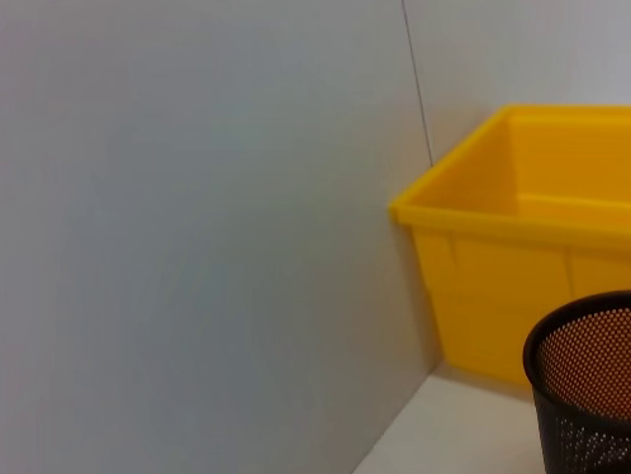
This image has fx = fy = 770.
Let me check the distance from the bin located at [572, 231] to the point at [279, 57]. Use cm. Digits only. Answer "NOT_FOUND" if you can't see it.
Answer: 15.5
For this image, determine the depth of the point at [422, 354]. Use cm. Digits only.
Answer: 47.0
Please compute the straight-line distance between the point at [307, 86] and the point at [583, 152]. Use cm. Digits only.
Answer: 21.1
